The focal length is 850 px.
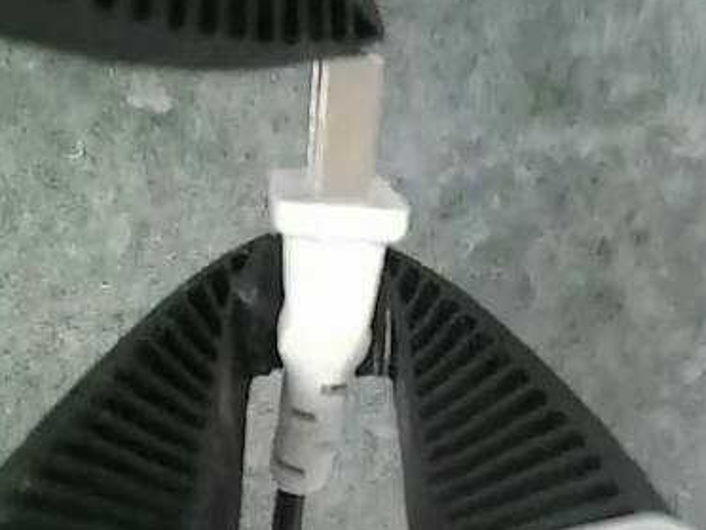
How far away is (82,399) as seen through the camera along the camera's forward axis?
0.331 feet

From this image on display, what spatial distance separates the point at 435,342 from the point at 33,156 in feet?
0.450

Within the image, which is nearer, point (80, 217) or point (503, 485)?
point (503, 485)

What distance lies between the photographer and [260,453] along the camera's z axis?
8.71 inches

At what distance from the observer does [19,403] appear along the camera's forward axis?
211 mm

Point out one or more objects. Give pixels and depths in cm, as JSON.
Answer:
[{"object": "white two-prong plug", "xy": [334, 211], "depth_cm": 11.4}]

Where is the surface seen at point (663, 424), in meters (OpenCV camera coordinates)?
(0.087, 0.045, 0.238)

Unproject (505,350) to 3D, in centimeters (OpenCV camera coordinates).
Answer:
(1.9, 1.1, 10.8)

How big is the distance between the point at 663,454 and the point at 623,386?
2.3cm

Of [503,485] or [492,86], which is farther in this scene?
[492,86]

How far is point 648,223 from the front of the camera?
0.238 metres

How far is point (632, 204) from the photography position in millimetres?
238

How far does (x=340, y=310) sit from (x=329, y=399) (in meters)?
0.014

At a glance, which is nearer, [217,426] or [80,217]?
[217,426]

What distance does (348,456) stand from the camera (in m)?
0.224

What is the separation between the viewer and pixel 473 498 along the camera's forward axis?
9.1 centimetres

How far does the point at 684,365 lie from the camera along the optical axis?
239 millimetres

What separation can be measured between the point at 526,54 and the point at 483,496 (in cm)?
16.8
